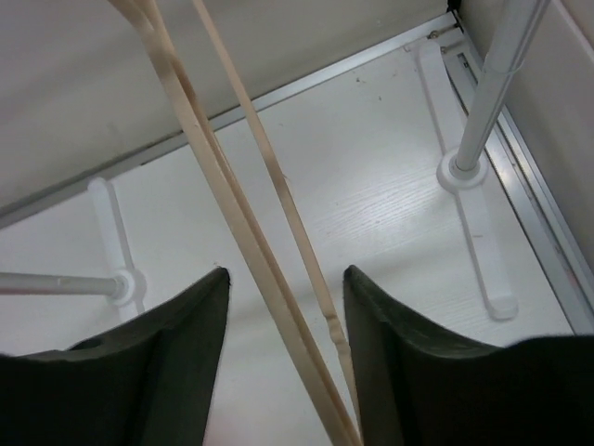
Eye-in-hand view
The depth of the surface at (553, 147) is 43 cm.
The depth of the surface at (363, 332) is 10 cm.
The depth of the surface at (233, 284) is 53 cm.
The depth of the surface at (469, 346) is 7 cm.
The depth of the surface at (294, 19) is 47 cm.
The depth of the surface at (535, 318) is 43 cm.
